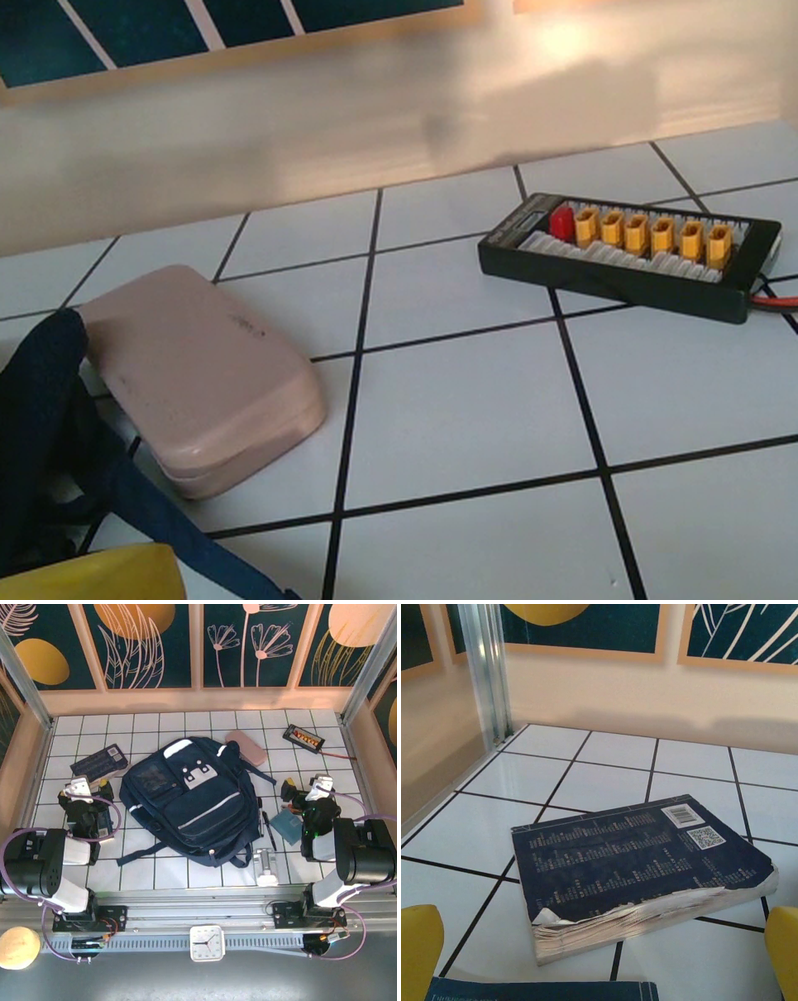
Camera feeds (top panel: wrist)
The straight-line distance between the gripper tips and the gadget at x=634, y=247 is 26.3cm.
